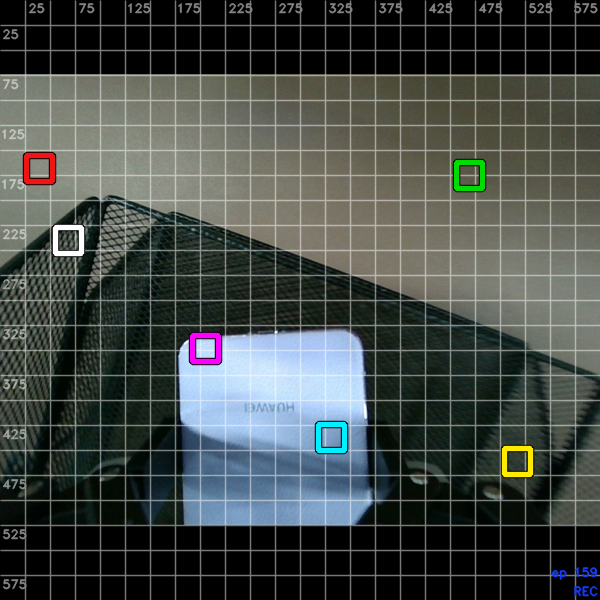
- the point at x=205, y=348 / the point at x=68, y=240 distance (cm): 10
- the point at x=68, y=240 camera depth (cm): 18
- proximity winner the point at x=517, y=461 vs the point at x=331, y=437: point at x=331, y=437
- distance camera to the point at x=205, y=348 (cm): 14
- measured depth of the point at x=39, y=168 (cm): 22
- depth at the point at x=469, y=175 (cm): 22
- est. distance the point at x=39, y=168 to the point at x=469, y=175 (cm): 26
